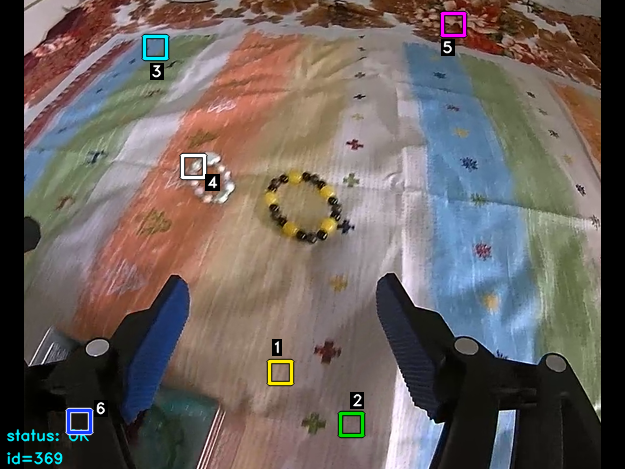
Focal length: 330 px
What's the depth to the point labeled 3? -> 563 millimeters.
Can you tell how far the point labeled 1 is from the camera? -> 231 millimeters.
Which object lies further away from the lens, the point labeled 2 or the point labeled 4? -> The point labeled 4.
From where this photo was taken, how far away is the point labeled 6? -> 47 millimeters.
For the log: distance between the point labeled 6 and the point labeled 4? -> 341 millimeters.
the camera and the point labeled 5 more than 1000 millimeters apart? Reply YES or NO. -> NO.
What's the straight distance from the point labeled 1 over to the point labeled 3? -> 672 millimeters.
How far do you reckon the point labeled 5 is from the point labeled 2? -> 797 millimeters.
